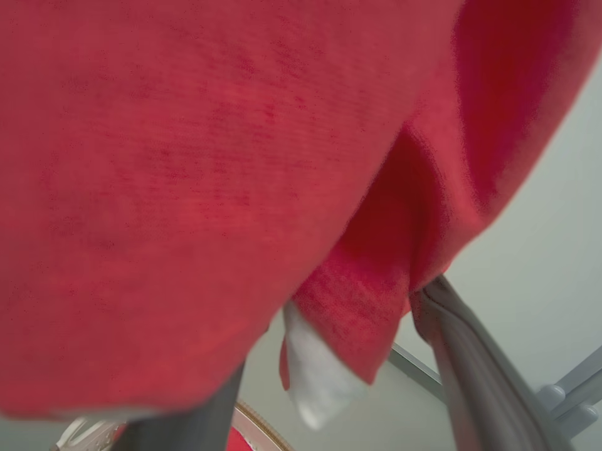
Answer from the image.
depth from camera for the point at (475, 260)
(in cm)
58.5 centimetres
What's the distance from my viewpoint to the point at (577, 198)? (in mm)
468 millimetres
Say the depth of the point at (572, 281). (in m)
0.494 metres
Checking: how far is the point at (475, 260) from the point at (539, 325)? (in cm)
17.5 centimetres
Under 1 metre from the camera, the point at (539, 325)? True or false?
True
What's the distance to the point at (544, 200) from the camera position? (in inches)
19.6 inches
